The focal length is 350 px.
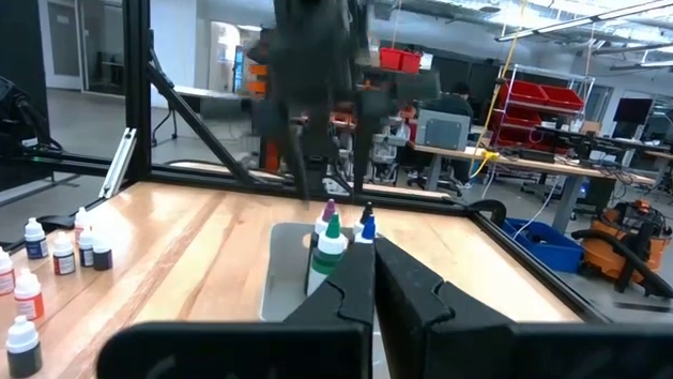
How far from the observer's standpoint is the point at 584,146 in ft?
10.720

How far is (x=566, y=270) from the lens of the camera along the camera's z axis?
95.89 inches

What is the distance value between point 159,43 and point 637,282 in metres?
5.286

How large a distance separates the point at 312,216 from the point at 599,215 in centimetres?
276.6

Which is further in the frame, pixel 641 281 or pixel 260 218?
pixel 641 281

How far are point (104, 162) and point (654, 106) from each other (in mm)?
4681

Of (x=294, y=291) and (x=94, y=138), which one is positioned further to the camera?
(x=94, y=138)

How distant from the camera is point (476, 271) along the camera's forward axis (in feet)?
1.785

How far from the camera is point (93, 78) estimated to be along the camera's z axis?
13.946 ft

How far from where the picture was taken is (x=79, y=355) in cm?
29.2

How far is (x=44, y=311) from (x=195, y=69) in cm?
462.2

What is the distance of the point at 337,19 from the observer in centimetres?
24.6

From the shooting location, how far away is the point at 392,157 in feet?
7.587

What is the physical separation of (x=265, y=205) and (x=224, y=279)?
0.268 metres

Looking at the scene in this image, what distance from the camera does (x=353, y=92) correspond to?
0.269 m

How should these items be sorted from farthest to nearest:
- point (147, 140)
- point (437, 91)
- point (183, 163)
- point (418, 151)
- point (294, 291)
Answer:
point (418, 151), point (183, 163), point (147, 140), point (294, 291), point (437, 91)

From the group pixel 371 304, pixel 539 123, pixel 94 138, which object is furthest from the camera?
pixel 539 123

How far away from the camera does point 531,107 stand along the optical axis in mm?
3695

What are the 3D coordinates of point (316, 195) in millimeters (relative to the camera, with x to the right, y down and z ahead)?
(-44, 13, 752)

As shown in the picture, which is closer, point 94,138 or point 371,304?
point 371,304

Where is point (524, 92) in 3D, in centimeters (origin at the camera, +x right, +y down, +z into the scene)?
(201.9, -103.8, 369.1)

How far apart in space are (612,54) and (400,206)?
5055mm

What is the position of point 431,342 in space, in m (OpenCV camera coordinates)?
(0.015, 0.025, 0.056)
